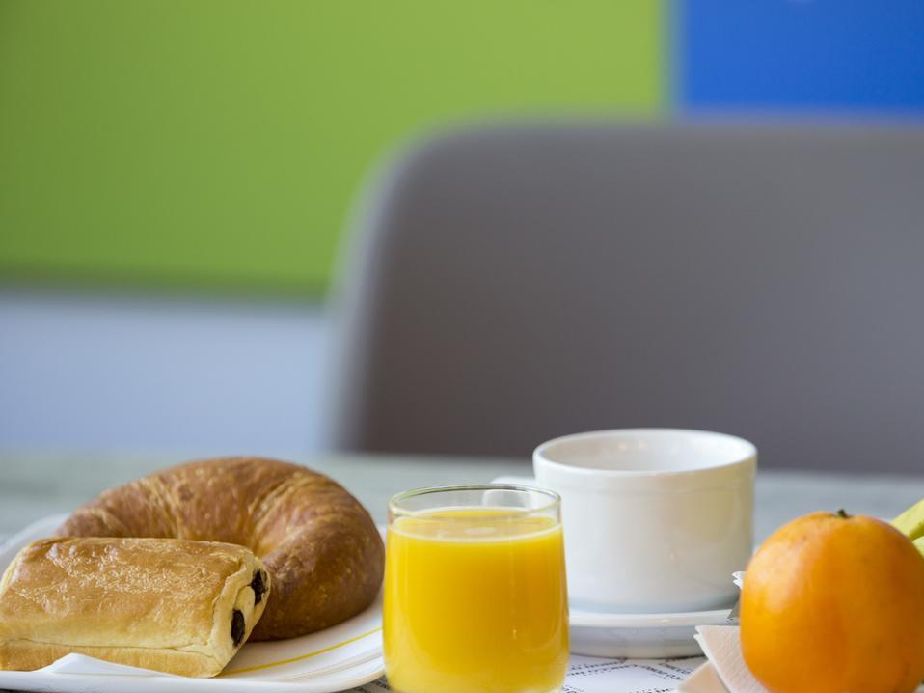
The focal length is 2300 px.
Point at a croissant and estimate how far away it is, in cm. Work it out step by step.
Location: (260, 522)
Opposite edges: (108, 489), (382, 571)
Size in the image = sqrt((382 - 108)**2 + (571 - 489)**2) = 286 px
Real size ~ 13.0 cm
Depth = focal length * real size / size in the image = 2300 * 13.0 / 286 = 104.5 cm
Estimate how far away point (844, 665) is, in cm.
85.9
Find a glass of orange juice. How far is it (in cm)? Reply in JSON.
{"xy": [475, 603], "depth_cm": 88.0}
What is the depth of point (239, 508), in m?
1.056
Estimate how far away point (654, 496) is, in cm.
98.2
